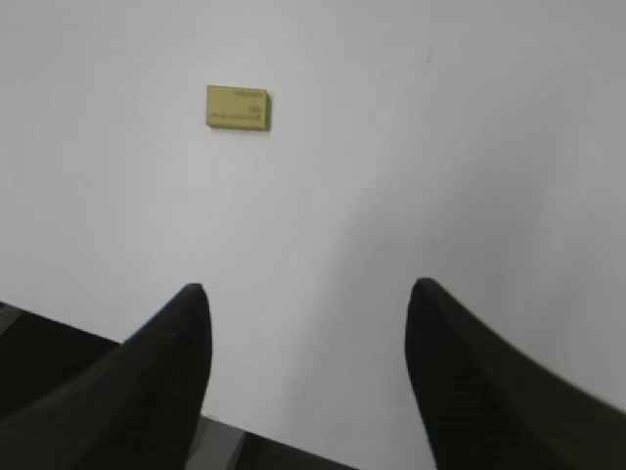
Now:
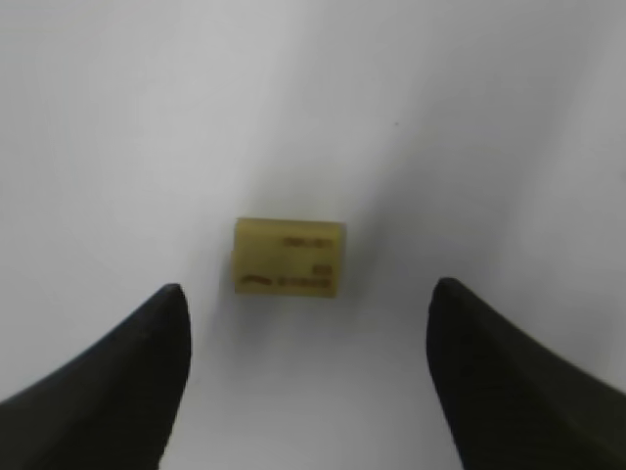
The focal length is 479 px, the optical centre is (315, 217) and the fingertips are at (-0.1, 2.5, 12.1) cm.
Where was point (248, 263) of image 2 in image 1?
[213, 105]
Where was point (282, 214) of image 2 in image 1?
[234, 86]
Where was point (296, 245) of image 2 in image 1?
[240, 95]
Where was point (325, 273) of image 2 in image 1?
[258, 111]
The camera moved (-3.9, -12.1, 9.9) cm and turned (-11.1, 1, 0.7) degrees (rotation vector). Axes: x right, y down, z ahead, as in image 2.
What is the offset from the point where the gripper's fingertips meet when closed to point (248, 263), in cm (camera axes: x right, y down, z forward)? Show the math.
Same point in image 1: (213, 105)
Lens distortion: small
Without the rotation = (213, 105) rotated by (11.1, -1, -0.7) degrees = (195, 2)
Shift in y = 2 - 263 = -261 px
Pixels from centre = 2 - 217 = -215 px
Depth = (focal length × move down - pixels from centre × move ahead) / shift = (479 × (-12.1) - (-215) × 9.9) / (-261) = (-5795.9 - (-2128.5)) / (-261) = -3667.4 / (-261) = 14.1 cm
Right of the camera = (x - centre x) × depth / focal length = (248 - 315) × 14.1 / 479 = -2.0 cm
Down from the camera = (y - centre y) × depth / focal length = (263 - 217) × 14.1 / 479 = 1.4 cm
Offset = (right, down, depth) - fingertips = (-2.0, 1.4, 14.1) - (-0.1, 2.5, 12.1) = (-1.9, -1.1, 2.0) cm
Between the fingers? no
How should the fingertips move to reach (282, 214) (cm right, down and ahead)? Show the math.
Same point in image 1: (234, 86)
Lens distortion: small
Without the rotation = (234, 86) rotated by (11.1, -1, -0.7) degrees = (216, -20)
Shift in y = -20 - 214 = -234 px
Pixels from centre = -20 - 217 = -237 px
Depth = (focal length × move down - pixels from centre × move ahead) / shift = (479 × (-12.1) - (-237) × 9.9) / (-234) = (-5795.9 - (-2346.3)) / (-234) = -3449.6 / (-234) = 14.7 cm
Right of the camera = (x - centre x) × depth / focal length = (282 - 315) × 14.7 / 479 = -1.0 cm
Down from the camera = (y - centre y) × depth / focal length = (214 - 217) × 14.7 / 479 = -0.1 cm
Offset = (right, down, depth) - fingertips = (-1.0, -0.1, 14.7) - (-0.1, 2.5, 12.1) = (-0.9, -2.6, 2.6) cm
Between the fingers? no
